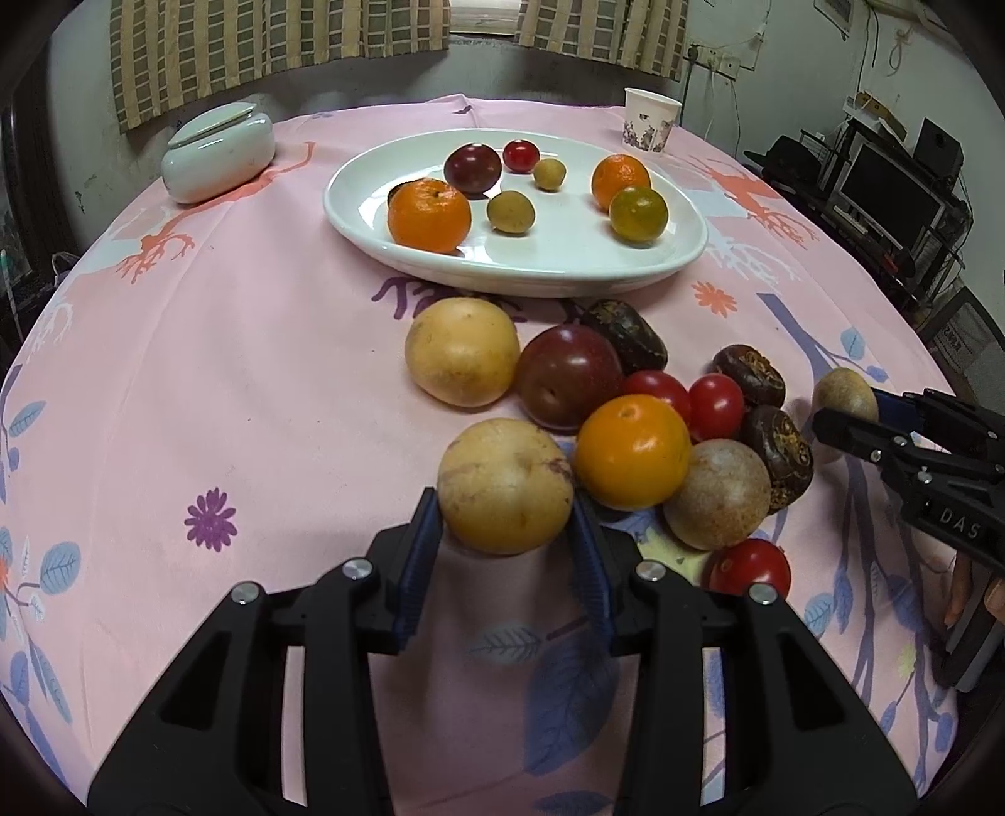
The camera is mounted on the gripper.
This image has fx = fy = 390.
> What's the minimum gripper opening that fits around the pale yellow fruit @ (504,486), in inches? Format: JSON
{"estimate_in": 1.5}
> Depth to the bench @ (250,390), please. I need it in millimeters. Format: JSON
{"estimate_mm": 148}
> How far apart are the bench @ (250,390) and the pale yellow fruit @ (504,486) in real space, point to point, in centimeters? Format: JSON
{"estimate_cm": 12.6}
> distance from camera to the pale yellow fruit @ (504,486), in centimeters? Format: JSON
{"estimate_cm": 9.9}
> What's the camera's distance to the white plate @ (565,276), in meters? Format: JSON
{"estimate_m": 0.152}
